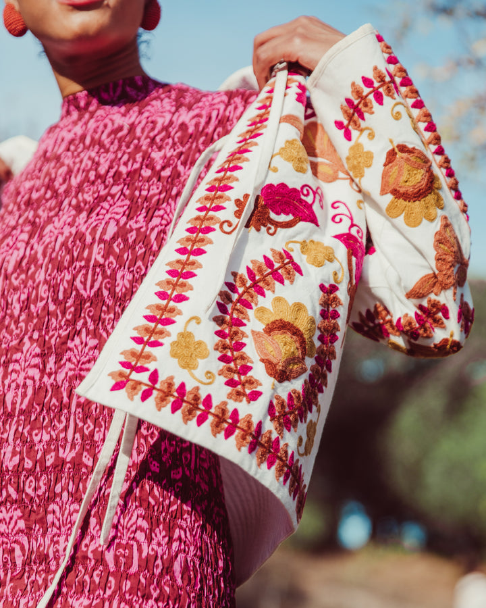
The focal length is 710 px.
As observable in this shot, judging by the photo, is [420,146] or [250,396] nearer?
[250,396]

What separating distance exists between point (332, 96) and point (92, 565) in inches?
29.6

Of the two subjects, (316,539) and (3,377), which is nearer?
(3,377)

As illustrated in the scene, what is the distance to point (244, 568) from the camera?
1.12 metres

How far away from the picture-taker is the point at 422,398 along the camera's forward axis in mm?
9250

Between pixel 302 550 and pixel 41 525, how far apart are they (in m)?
9.39

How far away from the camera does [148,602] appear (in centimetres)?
90

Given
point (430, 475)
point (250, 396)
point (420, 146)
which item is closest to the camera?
point (250, 396)

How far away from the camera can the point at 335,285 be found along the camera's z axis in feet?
3.26

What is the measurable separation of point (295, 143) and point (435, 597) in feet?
31.0

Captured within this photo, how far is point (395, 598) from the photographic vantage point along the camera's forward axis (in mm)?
9359

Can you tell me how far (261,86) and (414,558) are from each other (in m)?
9.61

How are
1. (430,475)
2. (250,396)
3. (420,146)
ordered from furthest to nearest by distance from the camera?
(430,475) → (420,146) → (250,396)

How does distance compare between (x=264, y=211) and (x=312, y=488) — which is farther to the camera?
(x=312, y=488)

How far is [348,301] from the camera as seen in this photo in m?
1.01

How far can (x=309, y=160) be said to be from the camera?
111cm

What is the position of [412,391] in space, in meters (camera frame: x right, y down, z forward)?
(2.22, 1.15, 9.38)

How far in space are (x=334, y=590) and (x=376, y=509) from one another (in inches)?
46.8

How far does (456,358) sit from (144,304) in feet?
29.5

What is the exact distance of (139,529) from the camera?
93cm

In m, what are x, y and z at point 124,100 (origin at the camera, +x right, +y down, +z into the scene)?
(-0.21, -0.36, 1.28)

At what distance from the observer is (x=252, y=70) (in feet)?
4.19

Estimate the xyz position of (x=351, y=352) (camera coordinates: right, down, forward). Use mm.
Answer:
(1454, 648, 9586)
